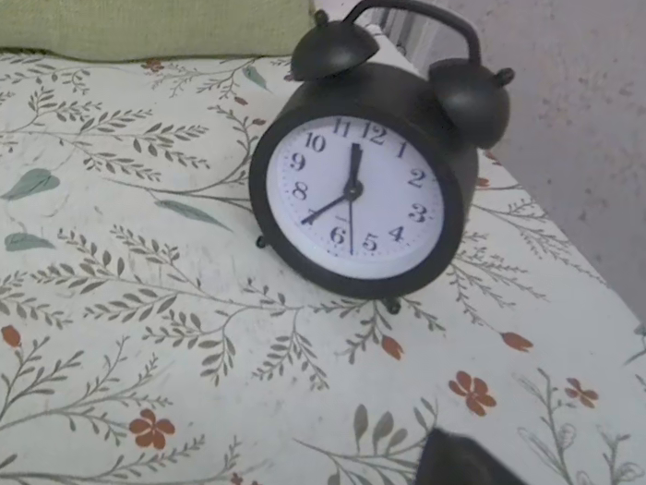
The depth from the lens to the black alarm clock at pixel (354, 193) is 0.27 m.
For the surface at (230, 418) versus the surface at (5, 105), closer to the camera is the surface at (230, 418).
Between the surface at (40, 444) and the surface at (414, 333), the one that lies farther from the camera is the surface at (414, 333).
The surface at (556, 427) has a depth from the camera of 0.28 m.
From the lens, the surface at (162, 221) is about 0.30 m away.
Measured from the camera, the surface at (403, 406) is 0.27 m away.
